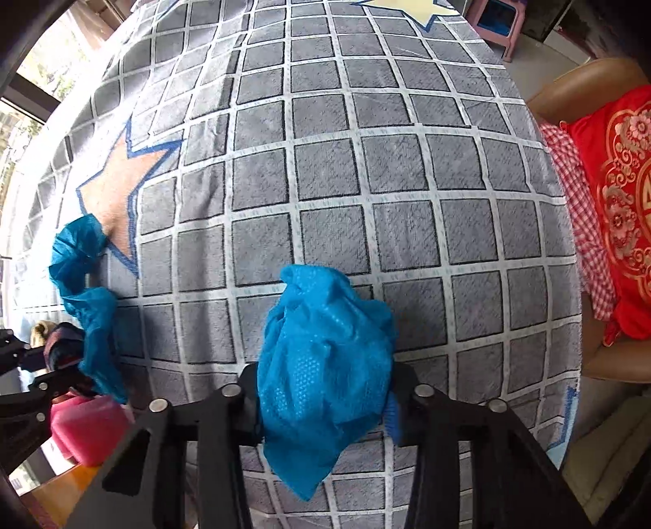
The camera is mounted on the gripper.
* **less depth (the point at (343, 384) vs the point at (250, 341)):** the point at (343, 384)
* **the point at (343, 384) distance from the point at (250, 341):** 2.8 inches
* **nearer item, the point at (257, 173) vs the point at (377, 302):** the point at (377, 302)
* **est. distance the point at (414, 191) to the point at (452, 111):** 2.9 inches
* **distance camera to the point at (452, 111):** 4.9 inches
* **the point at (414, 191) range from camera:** 5.0 inches
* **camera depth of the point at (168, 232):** 5.4 inches
